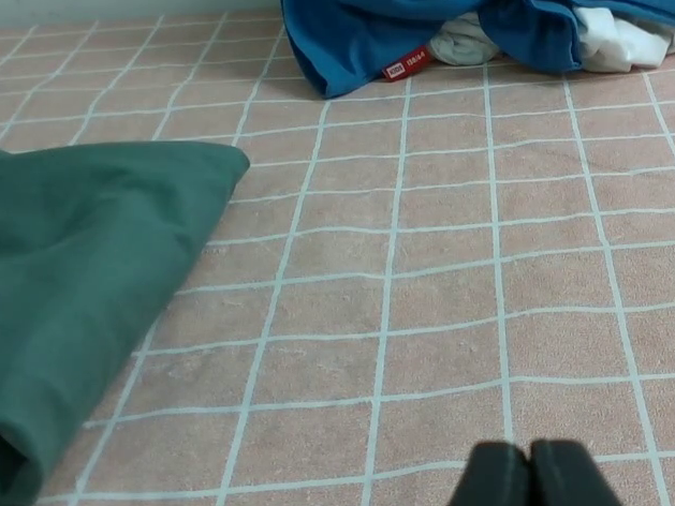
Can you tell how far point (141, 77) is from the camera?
Depth: 67.1cm.
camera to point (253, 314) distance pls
The depth is 41.6cm.
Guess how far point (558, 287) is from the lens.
39.6cm.
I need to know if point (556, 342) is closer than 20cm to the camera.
No
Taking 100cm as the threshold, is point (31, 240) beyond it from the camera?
No
